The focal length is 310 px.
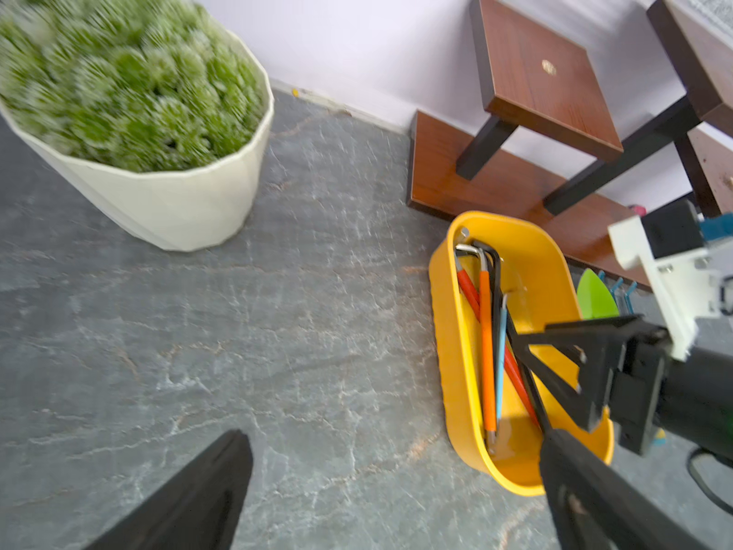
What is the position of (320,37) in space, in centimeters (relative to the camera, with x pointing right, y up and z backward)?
(-5.2, 25.4, -35.5)

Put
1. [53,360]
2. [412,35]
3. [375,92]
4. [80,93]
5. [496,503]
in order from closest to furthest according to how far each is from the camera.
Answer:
[80,93]
[53,360]
[496,503]
[412,35]
[375,92]

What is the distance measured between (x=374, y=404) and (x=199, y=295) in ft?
0.578

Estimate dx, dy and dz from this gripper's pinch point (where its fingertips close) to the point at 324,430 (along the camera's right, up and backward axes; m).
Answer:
(-0.042, -0.073, -0.169)

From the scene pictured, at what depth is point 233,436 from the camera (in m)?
0.100

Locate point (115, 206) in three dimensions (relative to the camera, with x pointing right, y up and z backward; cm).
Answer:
(-14.9, 3.8, -19.6)

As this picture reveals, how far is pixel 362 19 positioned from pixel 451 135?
17.5 cm

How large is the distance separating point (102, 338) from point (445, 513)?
0.306 meters

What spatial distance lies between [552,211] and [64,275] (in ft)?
1.791

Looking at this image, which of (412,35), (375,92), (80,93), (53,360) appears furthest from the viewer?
(375,92)

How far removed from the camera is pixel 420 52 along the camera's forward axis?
363 mm

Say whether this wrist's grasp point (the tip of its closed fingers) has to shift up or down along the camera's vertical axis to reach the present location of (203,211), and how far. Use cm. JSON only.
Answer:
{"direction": "up", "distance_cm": 9.0}

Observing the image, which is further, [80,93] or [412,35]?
[412,35]

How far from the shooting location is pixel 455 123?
0.442 metres

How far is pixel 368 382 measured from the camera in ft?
0.950

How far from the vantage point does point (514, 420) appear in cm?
31.8

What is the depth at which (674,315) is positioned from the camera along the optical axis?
17.2 cm

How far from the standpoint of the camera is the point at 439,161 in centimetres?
40.3

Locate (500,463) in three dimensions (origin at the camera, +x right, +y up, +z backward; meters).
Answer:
(0.130, -0.170, -0.290)

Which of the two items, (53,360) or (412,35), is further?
(412,35)

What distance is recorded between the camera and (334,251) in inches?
12.83

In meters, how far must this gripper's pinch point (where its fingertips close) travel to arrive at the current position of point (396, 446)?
0.206

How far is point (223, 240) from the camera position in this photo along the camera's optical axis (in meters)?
0.287

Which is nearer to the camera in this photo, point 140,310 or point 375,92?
point 140,310

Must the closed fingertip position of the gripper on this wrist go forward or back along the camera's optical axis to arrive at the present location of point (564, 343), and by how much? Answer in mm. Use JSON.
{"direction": "forward", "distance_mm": 120}

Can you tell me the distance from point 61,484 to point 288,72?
0.412 metres

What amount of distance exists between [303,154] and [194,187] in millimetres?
189
